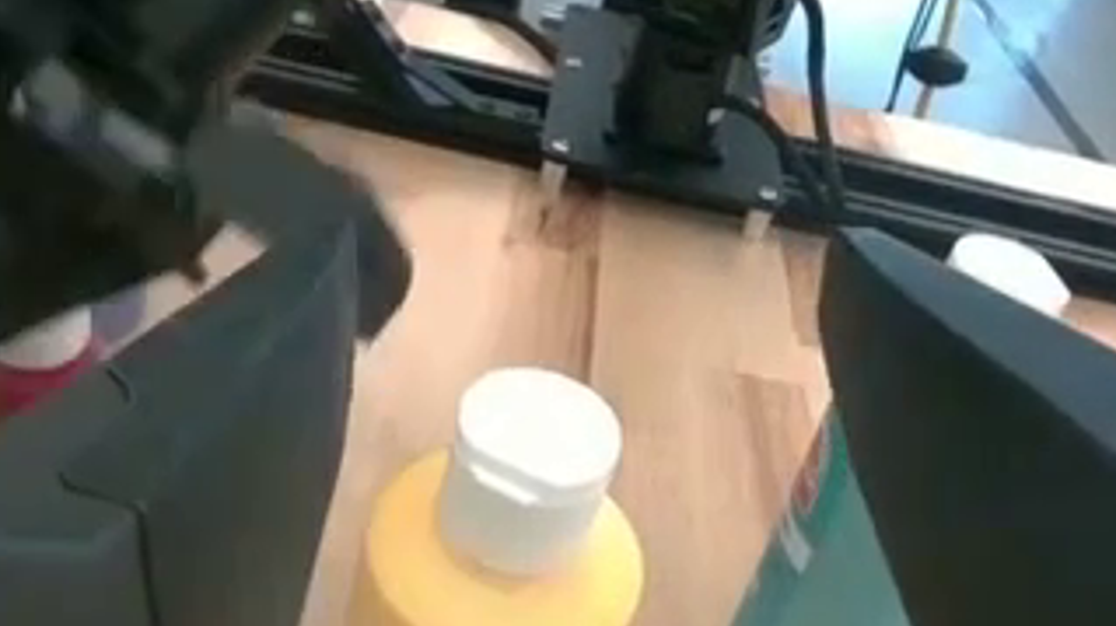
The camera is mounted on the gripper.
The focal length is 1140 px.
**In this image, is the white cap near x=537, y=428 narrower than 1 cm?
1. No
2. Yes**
1

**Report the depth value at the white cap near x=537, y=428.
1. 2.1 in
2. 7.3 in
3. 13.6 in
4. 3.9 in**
2

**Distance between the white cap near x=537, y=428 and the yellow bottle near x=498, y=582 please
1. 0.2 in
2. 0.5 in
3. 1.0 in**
3

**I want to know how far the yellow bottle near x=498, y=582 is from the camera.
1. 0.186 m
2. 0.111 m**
1

